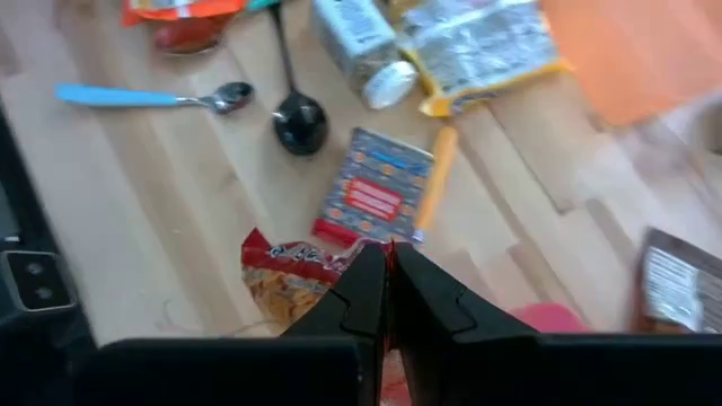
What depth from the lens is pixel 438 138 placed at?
0.317 meters

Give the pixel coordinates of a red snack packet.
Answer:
[291, 277]

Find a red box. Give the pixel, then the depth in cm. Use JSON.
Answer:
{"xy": [375, 192], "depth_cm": 26.0}

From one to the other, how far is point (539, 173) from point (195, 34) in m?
0.319

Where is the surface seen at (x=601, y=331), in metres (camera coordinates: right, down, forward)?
(0.195, 0.105, 0.294)

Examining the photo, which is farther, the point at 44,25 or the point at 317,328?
the point at 44,25

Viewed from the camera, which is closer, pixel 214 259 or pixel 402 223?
pixel 402 223

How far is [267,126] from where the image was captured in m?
0.312

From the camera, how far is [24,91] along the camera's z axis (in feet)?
0.995

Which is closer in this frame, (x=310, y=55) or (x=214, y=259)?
(x=214, y=259)

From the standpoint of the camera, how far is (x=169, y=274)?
0.278 meters

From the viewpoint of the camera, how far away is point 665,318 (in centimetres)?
28.3

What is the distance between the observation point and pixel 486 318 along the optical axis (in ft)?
0.208

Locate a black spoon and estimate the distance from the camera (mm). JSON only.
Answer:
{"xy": [299, 125], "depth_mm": 283}

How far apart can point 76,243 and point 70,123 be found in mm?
101

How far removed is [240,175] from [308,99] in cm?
8.3

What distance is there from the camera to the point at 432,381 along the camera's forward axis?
0.224 ft

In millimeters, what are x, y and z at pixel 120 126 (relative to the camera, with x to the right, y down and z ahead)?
(-198, -62, 302)

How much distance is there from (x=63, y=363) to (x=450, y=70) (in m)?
0.359

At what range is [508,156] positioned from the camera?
323 millimetres
